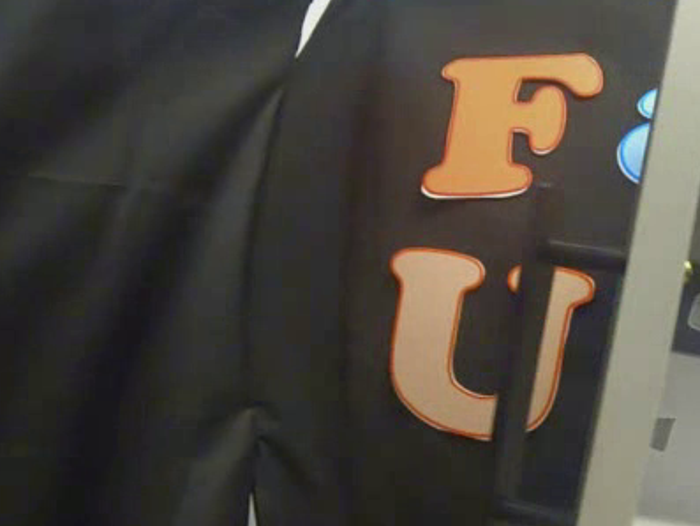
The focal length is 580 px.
Seen from the camera, pixel [323, 278] lies at a depth of 928 millimeters.
The distance of pixel [482, 112] from pixel [355, 428] is about 610 millimeters.
Pixel [245, 316] appears at a camera distance of 924 millimeters.
Pixel [445, 431] sits 804 millimeters from the camera.
The distance between the lens and pixel [503, 286] is 804 millimeters.
